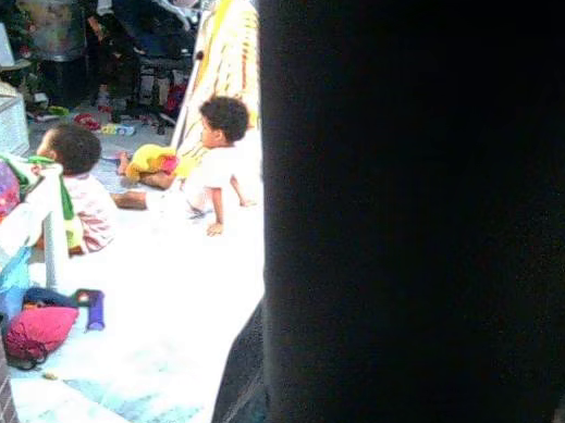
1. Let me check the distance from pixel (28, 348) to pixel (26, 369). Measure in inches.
That's roughly 1.9 in.
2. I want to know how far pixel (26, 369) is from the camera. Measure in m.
The camera is 1.059 m from pixel (26, 369).
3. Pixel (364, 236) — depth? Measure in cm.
Maybe 6.7 cm.
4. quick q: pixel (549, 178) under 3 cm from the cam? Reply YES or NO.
NO.
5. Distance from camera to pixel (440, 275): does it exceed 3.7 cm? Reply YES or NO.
YES.
